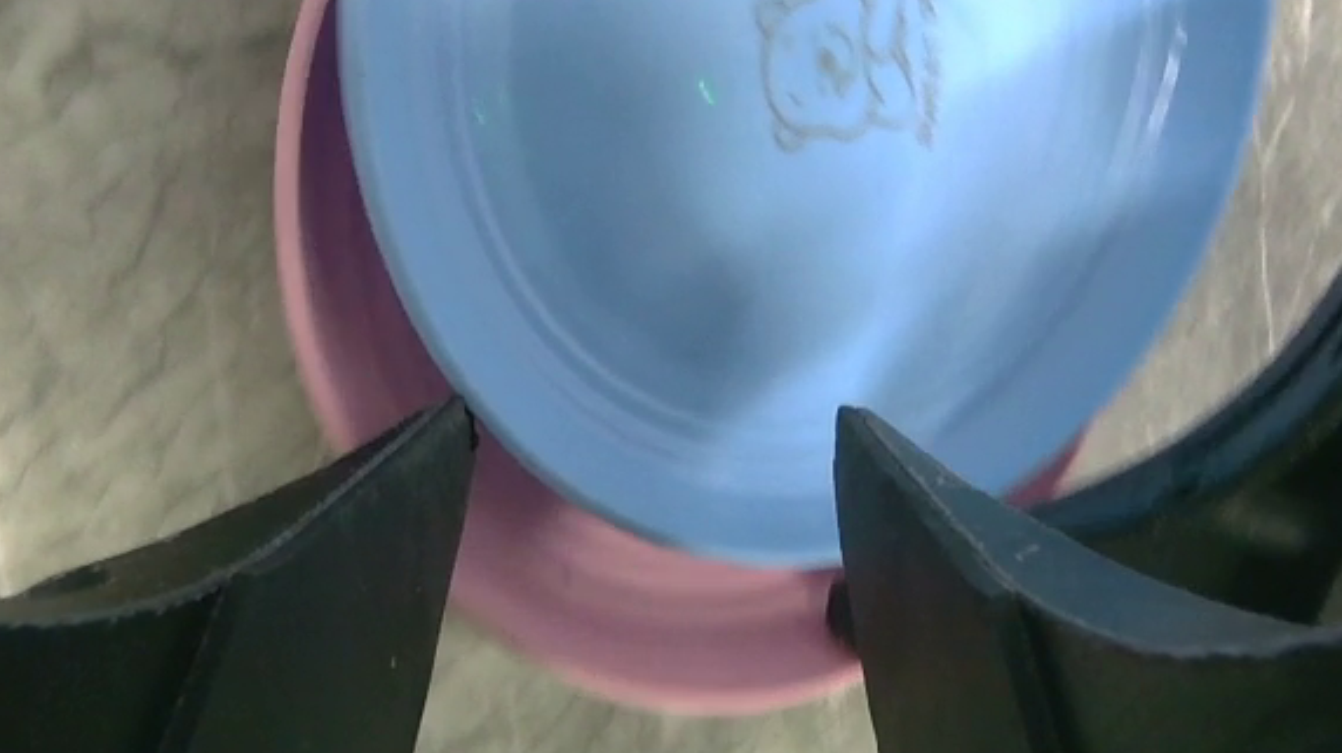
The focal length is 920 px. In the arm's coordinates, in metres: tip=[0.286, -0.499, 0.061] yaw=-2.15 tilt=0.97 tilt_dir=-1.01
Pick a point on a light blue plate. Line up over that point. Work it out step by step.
Light blue plate: at (801, 78)
Spot straight below the gripper: (589, 400)
Offset right in the image ≈ 0.047 m
Offset up in the image ≈ 0.064 m
Image right, in the arm's axes = (cos(yaw), sin(yaw)) = (cos(-2.15), sin(-2.15)) = (-0.547, -0.837)
Image up, in the arm's axes = (-sin(yaw), cos(yaw)) = (0.837, -0.547)
Move = offset right × image right + offset up × image up = 0.047 × (-0.547, -0.837) + 0.064 × (0.837, -0.547) = (0.028, -0.074) m
Target = tip + move = (0.286, -0.499) + (0.028, -0.074) = (0.314, -0.573) m
Distance to move = √(0.028² + (-0.074)²) = 0.079 m
Lined up before the move (within 0.02 m)? 0.079 ≥ 0.02, so no
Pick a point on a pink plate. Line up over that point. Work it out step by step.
Pink plate: at (634, 620)
Spot straight below the gripper: (589, 400)
Offset right in the image ≈ 0.012 m
Offset up in the image ≈ -0.044 m
Image right, in the arm's axes = (cos(yaw), sin(yaw)) = (cos(-2.15), sin(-2.15)) = (-0.547, -0.837)
Image up, in the arm's axes = (-sin(yaw), cos(yaw)) = (0.837, -0.547)
Move = offset right × image right + offset up × image up = 0.012 × (-0.547, -0.837) + (-0.044) × (0.837, -0.547) = (-0.043, 0.014) m
Target = tip + move = (0.286, -0.499) + (-0.043, 0.014) = (0.243, -0.485) m
Distance to move = √((-0.043)² + 0.014²) = 0.045 m
Lined up before the move (within 0.02 m)? 0.045 ≥ 0.02, so no
